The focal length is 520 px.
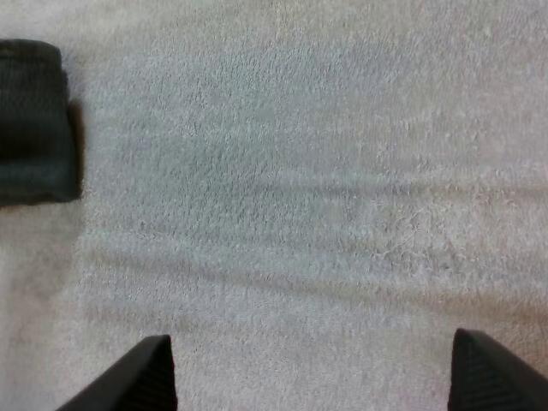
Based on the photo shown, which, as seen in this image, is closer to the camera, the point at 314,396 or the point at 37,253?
the point at 314,396

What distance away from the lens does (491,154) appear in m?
0.32

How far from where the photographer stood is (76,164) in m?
0.48

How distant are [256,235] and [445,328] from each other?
0.15 meters

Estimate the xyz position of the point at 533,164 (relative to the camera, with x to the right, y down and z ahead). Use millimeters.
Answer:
(150, -29, 313)

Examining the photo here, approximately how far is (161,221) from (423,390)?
0.24m

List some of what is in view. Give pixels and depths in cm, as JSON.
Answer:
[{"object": "towel", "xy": [34, 120], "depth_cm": 46.2}]

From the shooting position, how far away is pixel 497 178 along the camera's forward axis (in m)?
0.32

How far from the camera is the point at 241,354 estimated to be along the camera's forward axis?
1.243 ft

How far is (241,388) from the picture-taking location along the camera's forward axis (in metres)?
0.37

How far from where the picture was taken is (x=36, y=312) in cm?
48.1

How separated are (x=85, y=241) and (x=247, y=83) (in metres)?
0.20

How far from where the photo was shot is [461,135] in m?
0.33

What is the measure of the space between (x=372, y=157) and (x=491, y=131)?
2.96 inches

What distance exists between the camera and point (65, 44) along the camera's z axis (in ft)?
1.71

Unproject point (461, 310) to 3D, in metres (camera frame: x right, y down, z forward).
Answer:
(0.110, 0.059, 0.318)

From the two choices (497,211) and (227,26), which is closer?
(497,211)
